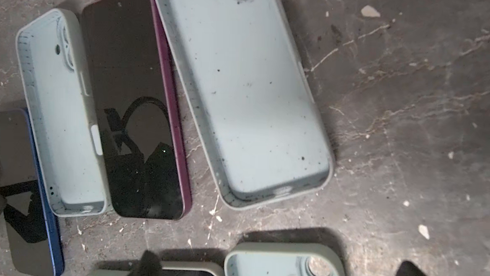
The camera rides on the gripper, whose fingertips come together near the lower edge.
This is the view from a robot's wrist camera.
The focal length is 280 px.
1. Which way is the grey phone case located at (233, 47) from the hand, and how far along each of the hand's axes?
left: 2.5 cm / up: 4.4 cm / forward: 10.6 cm
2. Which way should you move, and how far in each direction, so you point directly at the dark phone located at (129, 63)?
left: 10.0 cm / up: 2.8 cm
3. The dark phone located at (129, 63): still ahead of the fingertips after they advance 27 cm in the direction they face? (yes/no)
no
